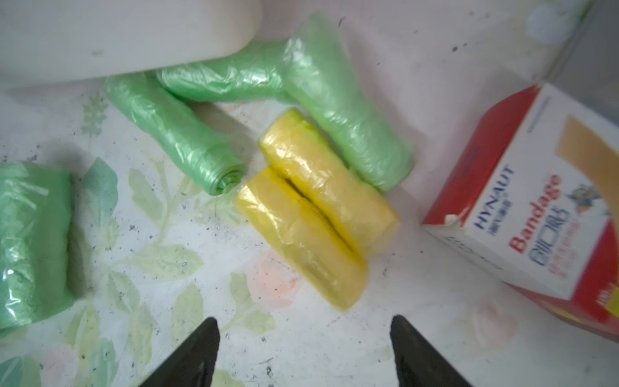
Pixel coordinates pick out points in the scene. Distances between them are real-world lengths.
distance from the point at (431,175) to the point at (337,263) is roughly 105 millimeters
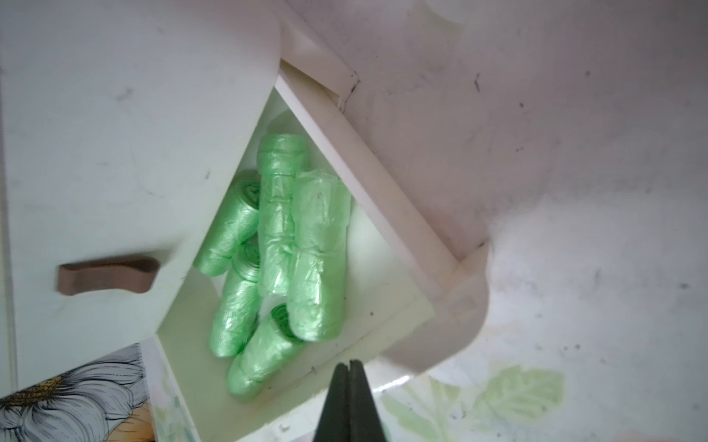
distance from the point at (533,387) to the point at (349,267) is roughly 129 millimeters
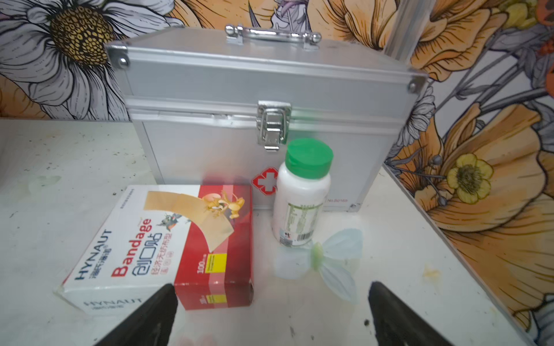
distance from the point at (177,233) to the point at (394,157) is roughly 438 millimeters
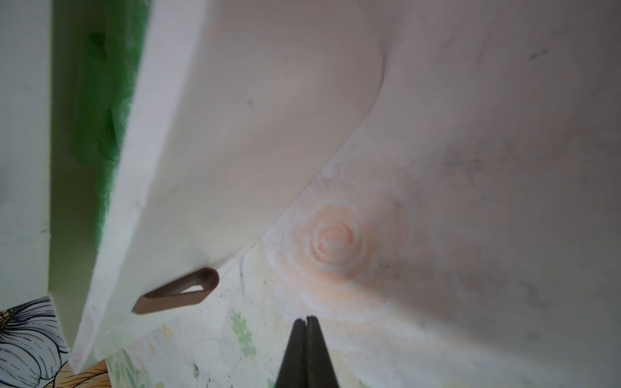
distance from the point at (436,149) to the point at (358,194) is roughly 34 millimeters
